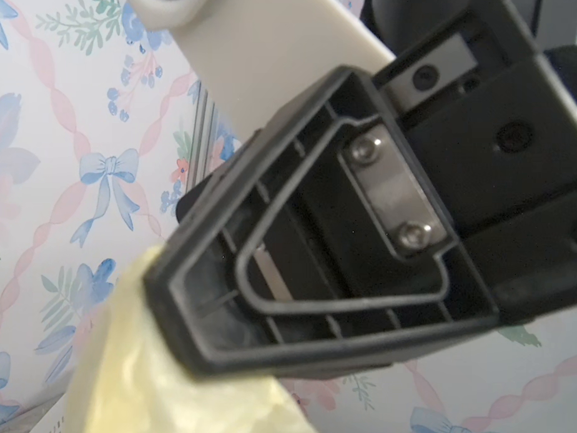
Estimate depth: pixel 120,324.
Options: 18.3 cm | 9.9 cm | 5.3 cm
5.3 cm
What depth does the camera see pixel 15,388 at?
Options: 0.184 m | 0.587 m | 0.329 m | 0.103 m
0.587 m
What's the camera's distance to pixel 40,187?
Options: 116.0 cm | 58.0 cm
58.0 cm
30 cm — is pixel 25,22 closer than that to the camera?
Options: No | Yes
No
